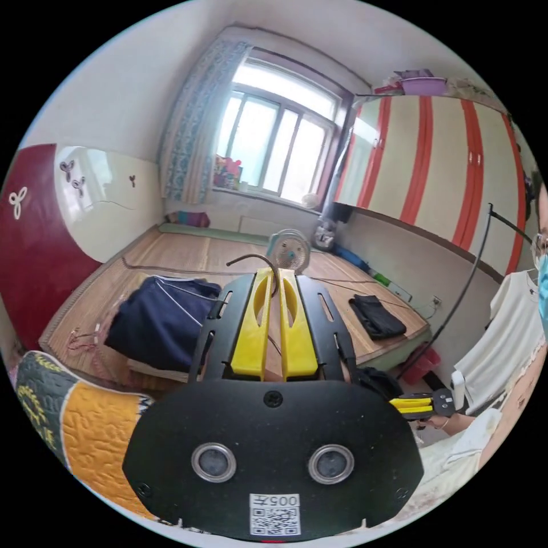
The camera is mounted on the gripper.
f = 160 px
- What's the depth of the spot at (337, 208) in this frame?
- The distance from the camera to the spot at (337, 208) comes out to 2.08 meters.
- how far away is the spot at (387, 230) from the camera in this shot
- Measured from the camera, the spot at (387, 230) is 1.79 meters away.
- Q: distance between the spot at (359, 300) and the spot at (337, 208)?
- Measured point to point, the spot at (359, 300) and the spot at (337, 208) are 1.56 meters apart.
